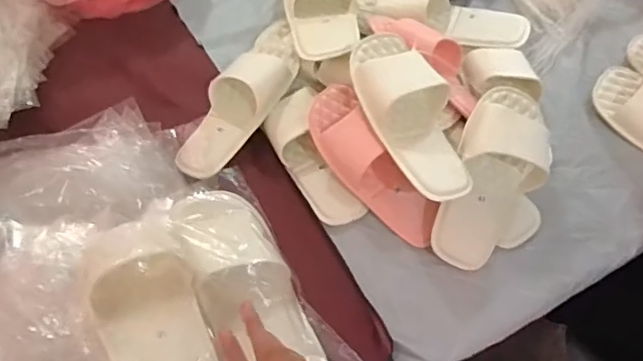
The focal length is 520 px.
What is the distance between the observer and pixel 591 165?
2.326 ft

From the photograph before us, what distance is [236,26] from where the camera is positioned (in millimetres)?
834

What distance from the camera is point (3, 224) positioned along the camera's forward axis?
0.612 meters

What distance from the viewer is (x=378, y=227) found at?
2.141 feet

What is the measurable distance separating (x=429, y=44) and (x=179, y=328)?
0.454 m

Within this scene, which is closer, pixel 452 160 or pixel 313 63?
pixel 452 160

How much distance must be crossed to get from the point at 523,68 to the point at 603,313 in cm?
35.9

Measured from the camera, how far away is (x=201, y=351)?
1.553ft

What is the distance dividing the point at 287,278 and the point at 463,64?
1.307 ft

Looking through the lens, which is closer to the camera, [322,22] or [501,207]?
[501,207]

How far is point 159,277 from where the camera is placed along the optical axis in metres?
0.489

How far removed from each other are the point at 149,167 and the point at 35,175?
0.137 metres

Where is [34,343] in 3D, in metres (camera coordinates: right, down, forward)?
(-0.309, 0.176, 0.533)

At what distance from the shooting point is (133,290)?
49.4 centimetres

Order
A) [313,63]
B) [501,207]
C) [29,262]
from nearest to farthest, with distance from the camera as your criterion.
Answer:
[29,262]
[501,207]
[313,63]

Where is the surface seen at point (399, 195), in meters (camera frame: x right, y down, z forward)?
(0.096, 0.019, 0.661)

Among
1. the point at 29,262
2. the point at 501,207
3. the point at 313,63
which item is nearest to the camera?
the point at 29,262

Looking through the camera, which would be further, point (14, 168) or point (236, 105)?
point (236, 105)

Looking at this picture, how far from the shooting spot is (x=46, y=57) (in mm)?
764

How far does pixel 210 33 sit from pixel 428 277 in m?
0.499

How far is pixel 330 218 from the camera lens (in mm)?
657

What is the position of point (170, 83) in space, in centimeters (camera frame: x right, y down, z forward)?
(-21.9, -13.9, 74.7)

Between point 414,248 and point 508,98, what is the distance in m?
0.222
